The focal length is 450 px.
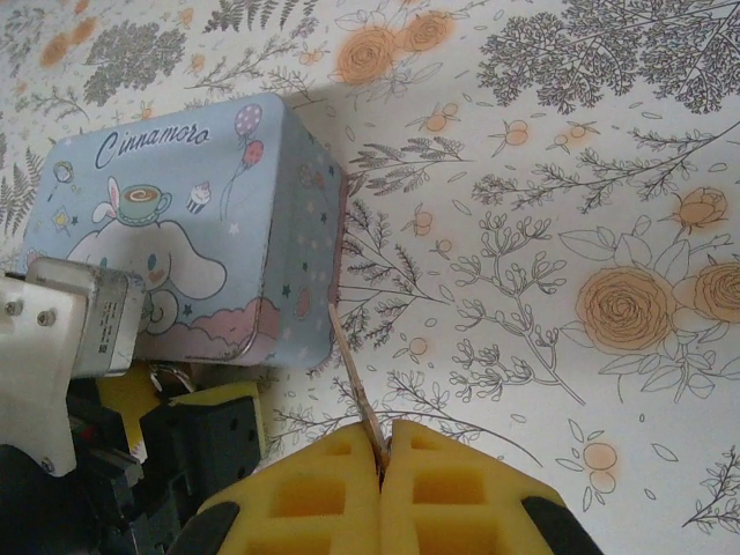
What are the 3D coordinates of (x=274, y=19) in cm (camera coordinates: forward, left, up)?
(34.1, 7.5, 19.7)

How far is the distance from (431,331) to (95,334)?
0.150 m

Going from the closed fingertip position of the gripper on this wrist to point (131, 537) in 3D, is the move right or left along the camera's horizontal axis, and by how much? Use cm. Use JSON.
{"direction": "left", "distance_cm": 8.9}

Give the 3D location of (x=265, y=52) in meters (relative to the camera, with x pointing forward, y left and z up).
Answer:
(0.336, 0.081, 0.168)

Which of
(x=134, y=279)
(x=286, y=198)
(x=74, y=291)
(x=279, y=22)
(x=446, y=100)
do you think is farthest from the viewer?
(x=279, y=22)

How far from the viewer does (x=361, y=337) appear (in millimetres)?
247

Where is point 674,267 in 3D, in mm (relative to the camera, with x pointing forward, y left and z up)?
(199, -134, 4)

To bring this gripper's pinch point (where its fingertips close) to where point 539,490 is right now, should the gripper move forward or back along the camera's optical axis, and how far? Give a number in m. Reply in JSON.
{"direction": "back", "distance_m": 0.028}

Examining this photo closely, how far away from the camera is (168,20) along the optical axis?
395mm

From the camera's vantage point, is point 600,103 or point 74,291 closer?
point 74,291

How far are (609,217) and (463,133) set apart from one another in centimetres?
9.2

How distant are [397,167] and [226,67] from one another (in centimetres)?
18.1

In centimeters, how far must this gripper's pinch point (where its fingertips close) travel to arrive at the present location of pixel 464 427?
13.4

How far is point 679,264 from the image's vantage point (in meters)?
0.198

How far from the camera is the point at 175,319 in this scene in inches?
7.86

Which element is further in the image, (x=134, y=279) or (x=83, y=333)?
(x=134, y=279)

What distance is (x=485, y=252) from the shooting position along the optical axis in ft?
0.766

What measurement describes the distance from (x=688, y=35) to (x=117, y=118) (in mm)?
412

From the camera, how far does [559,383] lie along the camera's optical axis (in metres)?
0.204

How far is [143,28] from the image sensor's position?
406 mm

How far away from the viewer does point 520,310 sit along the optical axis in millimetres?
219

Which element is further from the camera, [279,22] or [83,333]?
[279,22]

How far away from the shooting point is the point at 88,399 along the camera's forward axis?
0.211 m

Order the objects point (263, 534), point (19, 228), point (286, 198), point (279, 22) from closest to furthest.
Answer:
point (263, 534)
point (286, 198)
point (279, 22)
point (19, 228)

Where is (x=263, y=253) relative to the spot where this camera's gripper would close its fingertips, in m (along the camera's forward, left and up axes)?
(0.097, 0.048, 0.045)

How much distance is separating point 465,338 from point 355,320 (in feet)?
0.203

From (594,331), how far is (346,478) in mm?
170
